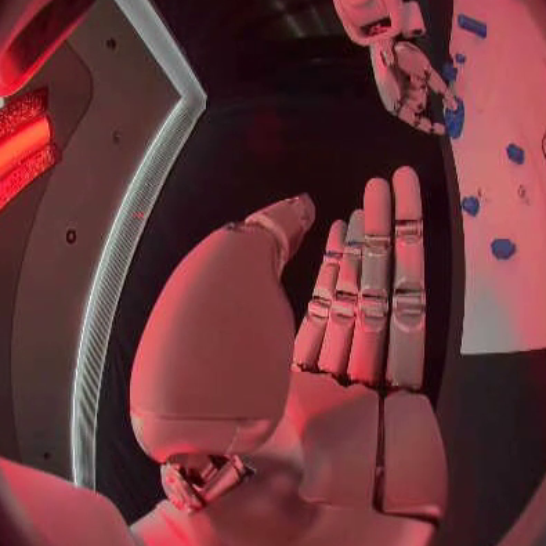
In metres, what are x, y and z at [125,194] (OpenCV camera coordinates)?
(-1.028, -0.418, 1.013)

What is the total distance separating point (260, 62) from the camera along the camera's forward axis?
4.170 ft

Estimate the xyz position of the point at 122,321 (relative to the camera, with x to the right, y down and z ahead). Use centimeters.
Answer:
(-95.0, 25.5, 94.9)

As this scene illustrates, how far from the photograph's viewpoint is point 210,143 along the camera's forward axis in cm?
124.7

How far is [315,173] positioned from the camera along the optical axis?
857 millimetres

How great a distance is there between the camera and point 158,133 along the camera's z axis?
1206 millimetres

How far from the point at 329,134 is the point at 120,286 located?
1494mm

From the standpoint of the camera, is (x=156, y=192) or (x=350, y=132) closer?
(x=350, y=132)

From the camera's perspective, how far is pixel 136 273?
103.6 cm

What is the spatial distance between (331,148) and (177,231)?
0.95 metres

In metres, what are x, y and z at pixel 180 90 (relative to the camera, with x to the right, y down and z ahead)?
(-0.914, -1.388, 1.334)

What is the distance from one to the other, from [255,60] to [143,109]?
3.406ft

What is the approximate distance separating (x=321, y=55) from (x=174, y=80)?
135.6 centimetres

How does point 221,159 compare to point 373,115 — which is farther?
point 221,159

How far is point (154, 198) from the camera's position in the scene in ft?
3.88

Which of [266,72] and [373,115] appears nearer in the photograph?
[373,115]

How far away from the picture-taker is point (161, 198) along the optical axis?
3.973 feet

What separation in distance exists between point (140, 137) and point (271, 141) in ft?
3.37

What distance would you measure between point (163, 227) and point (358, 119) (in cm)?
131.1

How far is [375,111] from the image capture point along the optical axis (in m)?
0.83

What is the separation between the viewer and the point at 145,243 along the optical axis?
1.10 m
